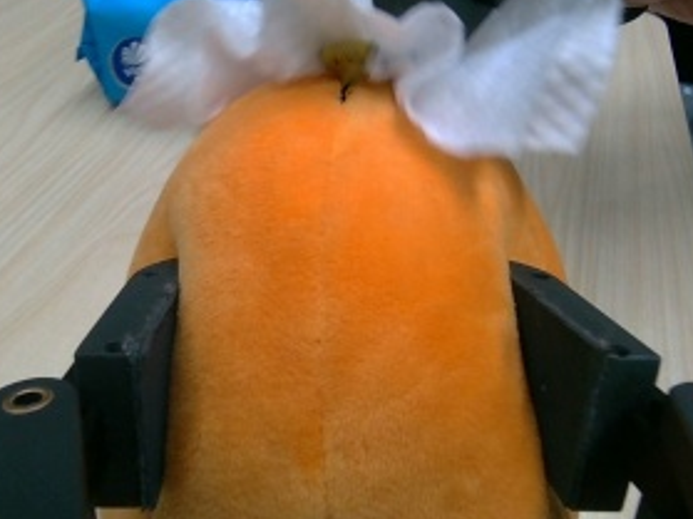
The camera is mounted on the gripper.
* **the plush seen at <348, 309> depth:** 7.4 cm
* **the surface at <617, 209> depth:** 26.4 cm
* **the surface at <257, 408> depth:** 7.1 cm
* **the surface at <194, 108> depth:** 11.3 cm
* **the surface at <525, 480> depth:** 7.6 cm
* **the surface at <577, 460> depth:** 7.4 cm
